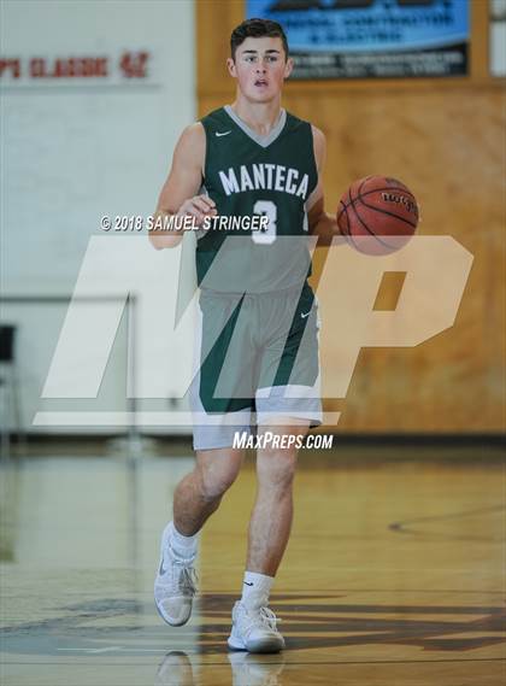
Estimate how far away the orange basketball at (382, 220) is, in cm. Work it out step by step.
Edge pixels: (336, 215), (419, 215)
Actual span ≈ 27.1 cm
Span in pixels = 419 − 336 = 83 px
Focal length ≈ 2540 px
Distance from the camera = focal length × actual span / span in pixels = 2540 × 27.1 / 83 = 829.3 cm
